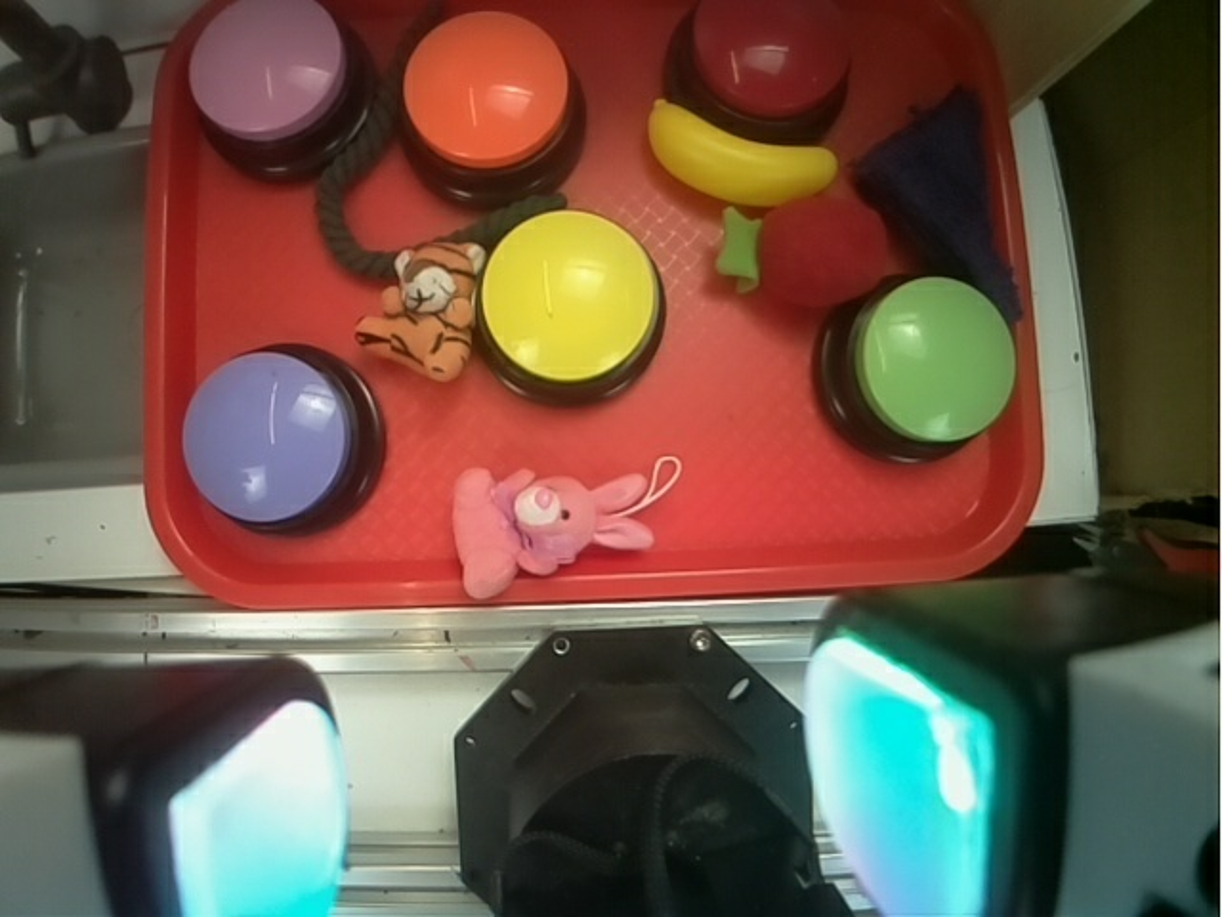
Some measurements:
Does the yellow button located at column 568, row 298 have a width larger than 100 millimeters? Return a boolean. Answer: False
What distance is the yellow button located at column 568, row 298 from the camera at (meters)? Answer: Approximately 0.260 meters
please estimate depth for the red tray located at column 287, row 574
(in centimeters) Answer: Approximately 28.4 centimeters
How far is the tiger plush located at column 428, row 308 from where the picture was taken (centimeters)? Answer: Approximately 26.3 centimeters
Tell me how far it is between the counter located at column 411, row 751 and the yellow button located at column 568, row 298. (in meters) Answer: Approximately 0.212 meters
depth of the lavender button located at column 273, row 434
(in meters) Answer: Approximately 0.258 meters
